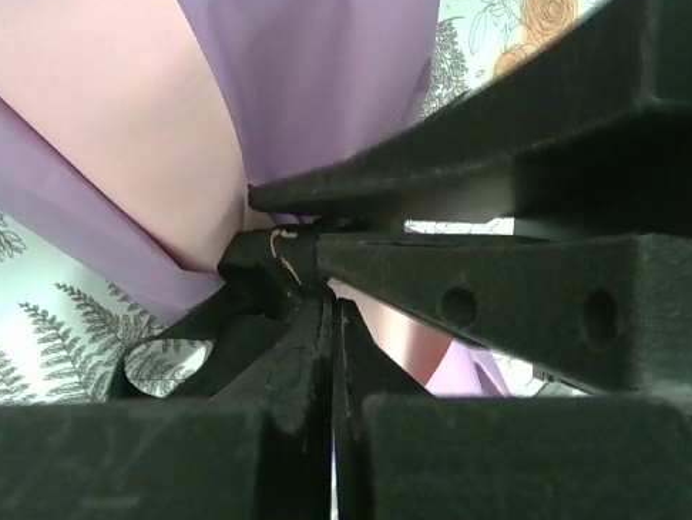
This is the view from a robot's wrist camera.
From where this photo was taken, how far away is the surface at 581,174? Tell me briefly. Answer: About 4.1 inches from the camera.
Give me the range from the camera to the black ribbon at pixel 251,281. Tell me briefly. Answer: 6.1 inches or so.
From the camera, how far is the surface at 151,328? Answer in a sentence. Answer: It's roughly 8.1 inches from the lens.
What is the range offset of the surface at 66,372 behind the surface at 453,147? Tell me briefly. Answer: Something like 3.3 inches.
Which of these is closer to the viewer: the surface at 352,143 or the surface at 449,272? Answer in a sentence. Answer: It's the surface at 449,272.
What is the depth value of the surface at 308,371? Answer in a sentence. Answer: That's 3.6 inches.
